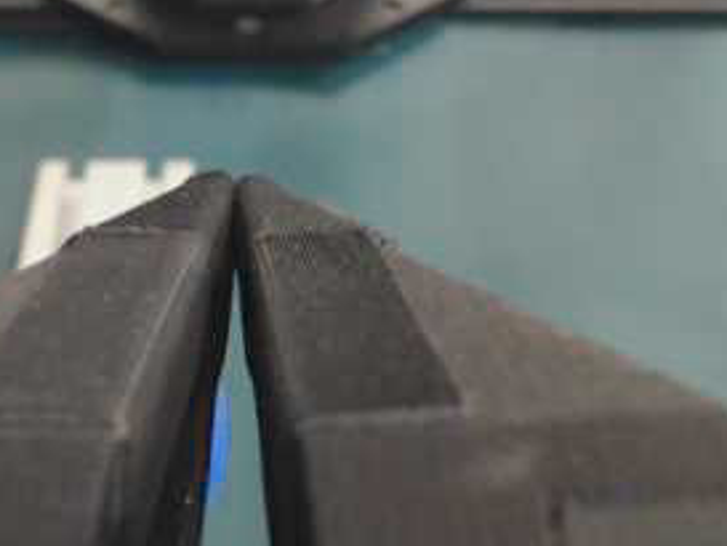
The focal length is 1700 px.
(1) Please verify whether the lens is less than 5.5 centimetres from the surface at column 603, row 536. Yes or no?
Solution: no
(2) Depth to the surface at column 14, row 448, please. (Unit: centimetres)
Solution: 9.7
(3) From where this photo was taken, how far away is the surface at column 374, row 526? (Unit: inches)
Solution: 3.5
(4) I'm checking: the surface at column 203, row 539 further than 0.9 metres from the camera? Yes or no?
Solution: no
